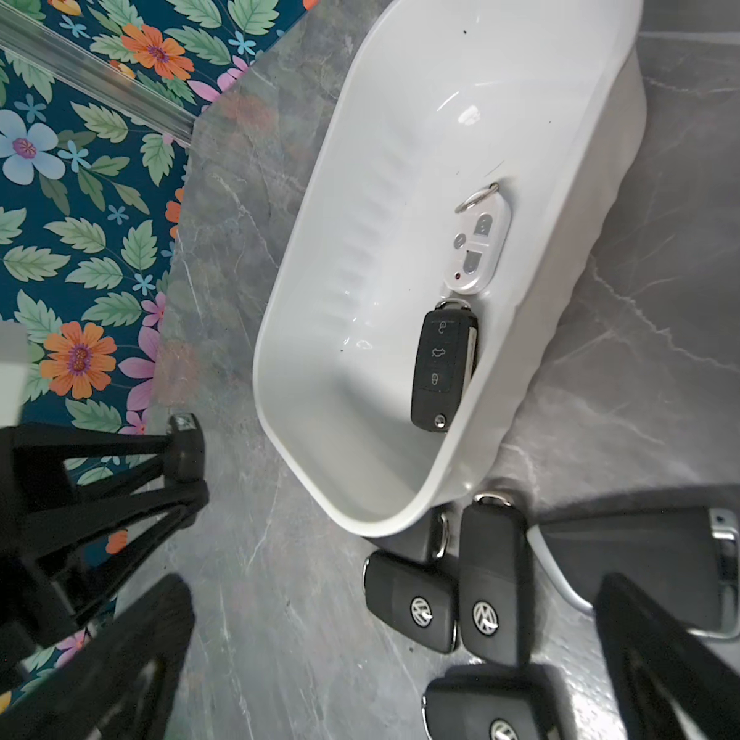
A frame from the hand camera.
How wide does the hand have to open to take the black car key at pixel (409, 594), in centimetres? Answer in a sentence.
Side to side, the width of the black car key at pixel (409, 594) is about 3.3 centimetres.
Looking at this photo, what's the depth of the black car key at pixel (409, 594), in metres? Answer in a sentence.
The z-distance from the camera to the black car key at pixel (409, 594) is 0.215 metres.
